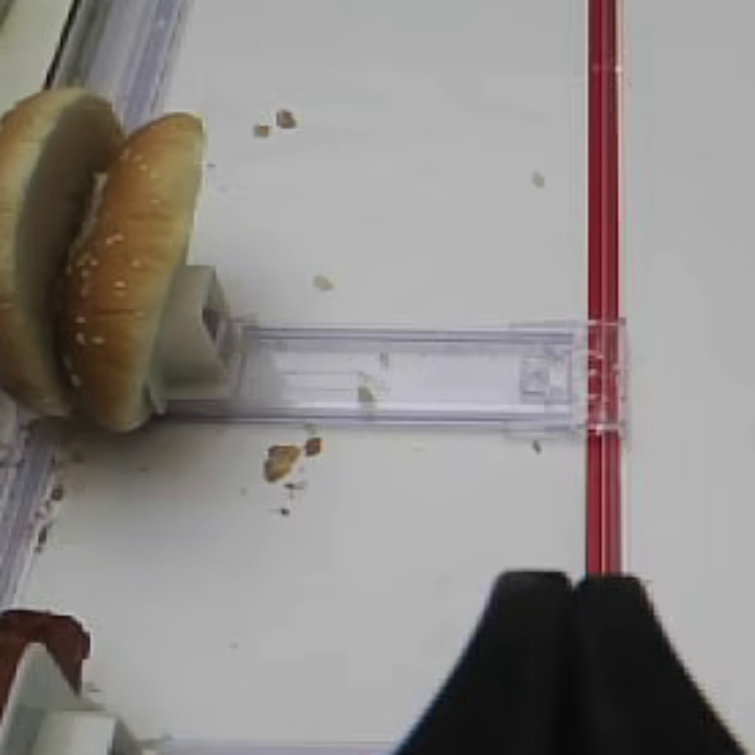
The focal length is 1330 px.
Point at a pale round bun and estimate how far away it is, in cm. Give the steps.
Location: (53, 146)
Endpoints: (0, 384), (57, 92)
Span in the image = sqrt((57 - 0)**2 + (384 - 92)**2) = 298 px
Physical span ~ 7.7 cm
Distance = focal length * physical span / span in the image = 1330 * 7.7 / 298 = 34.4 cm
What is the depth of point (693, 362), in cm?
40.7
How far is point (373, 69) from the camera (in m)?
0.484
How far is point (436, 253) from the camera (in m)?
0.431
